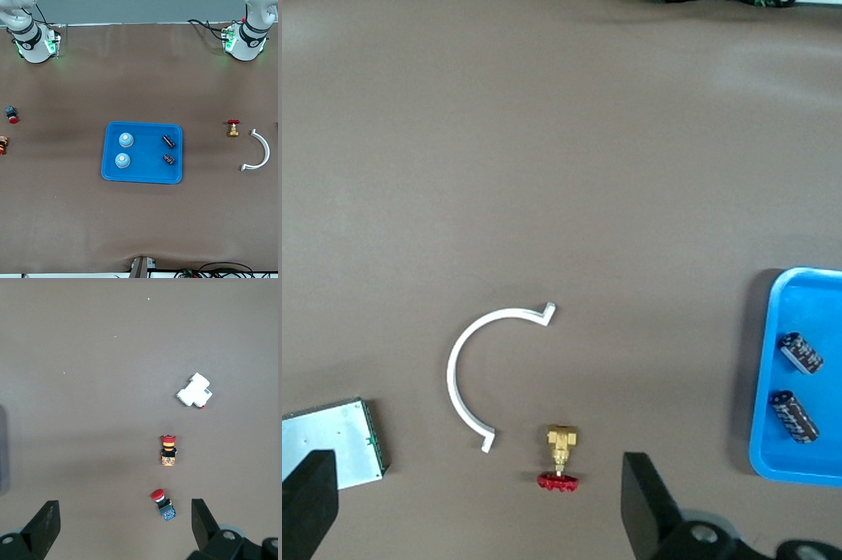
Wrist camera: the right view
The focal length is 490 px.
[INFO] TCP to the valve at (x=561, y=455) along tool axis: 40.9 cm.
[INFO] sideways offset of the valve at (x=561, y=455) from fingertips: Right by 7.2 cm.
